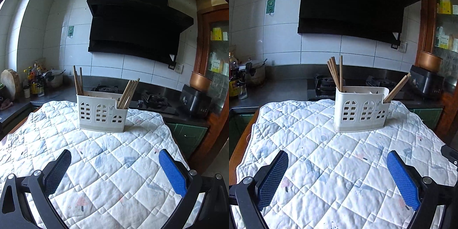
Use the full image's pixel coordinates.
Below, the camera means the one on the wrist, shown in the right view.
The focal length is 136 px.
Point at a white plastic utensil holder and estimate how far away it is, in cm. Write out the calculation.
Location: (361, 112)
Edge pixels: (361, 131), (362, 86)
Size in the image = √((362 - 361)² + (131 - 86)²) = 45 px
Actual size ≈ 15.6 cm
Distance from the camera = focal length · actual size / size in the image = 136 · 15.6 / 45 = 47.1 cm
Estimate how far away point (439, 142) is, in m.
0.43
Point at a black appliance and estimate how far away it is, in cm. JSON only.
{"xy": [426, 84], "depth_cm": 88.7}
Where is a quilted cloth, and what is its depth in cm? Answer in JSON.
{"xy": [336, 170], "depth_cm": 31.9}
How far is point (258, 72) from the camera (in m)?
0.83
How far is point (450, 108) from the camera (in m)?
0.88
